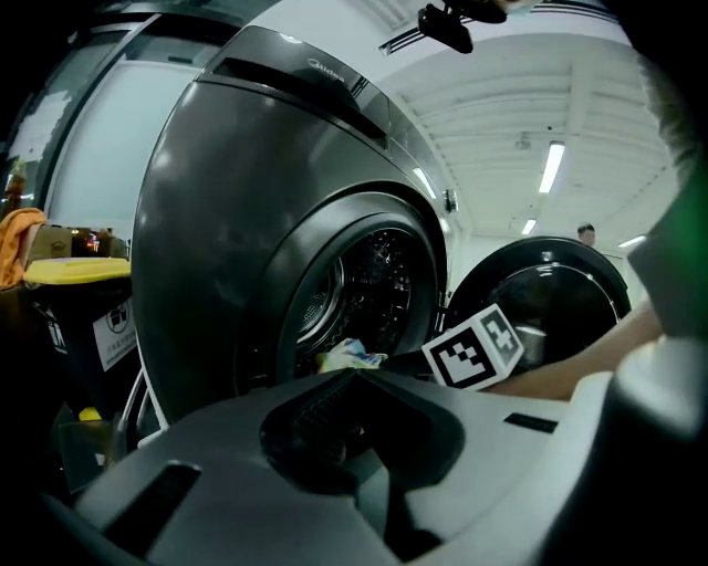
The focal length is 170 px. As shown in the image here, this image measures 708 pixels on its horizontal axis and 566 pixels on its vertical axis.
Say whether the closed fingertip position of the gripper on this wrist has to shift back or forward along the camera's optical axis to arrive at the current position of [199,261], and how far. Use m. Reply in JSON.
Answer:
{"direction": "back", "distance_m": 0.039}

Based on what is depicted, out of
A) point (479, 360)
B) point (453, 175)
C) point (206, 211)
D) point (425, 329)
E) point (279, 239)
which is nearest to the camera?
point (206, 211)

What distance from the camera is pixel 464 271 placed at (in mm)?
4632

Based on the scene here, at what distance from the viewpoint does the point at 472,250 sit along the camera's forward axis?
15.452ft

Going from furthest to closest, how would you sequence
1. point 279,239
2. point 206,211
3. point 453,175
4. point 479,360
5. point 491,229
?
point 491,229 → point 453,175 → point 479,360 → point 279,239 → point 206,211

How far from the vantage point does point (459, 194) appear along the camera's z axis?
3038 millimetres

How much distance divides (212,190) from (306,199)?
0.198 feet

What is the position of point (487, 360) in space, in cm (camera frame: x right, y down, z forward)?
(12.1, 6.7, 11.7)

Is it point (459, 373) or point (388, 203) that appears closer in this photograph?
point (459, 373)

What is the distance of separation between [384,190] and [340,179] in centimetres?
6.3

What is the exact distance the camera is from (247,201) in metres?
0.083

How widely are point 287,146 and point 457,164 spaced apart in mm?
3393

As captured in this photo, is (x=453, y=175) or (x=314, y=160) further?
(x=453, y=175)

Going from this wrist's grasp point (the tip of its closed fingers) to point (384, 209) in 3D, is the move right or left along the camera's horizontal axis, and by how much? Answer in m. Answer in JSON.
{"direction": "right", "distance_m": 0.027}

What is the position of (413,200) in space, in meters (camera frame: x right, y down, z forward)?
(0.086, -0.120, 0.210)

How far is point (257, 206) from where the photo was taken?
0.087 m

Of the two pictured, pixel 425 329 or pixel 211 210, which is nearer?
pixel 211 210

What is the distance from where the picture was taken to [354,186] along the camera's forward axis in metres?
0.135

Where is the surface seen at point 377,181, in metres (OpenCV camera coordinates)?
(0.027, -0.107, 0.153)

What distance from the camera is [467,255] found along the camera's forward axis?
4.632 metres

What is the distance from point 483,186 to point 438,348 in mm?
4044

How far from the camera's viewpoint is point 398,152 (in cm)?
17.5

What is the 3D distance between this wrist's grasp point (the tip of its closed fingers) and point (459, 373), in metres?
0.105

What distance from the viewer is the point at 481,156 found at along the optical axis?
1777mm

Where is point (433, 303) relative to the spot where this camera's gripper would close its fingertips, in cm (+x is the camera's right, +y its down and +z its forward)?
(19.2, -1.1, 27.5)

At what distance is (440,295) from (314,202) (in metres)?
0.380

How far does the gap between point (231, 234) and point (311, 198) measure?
59 mm
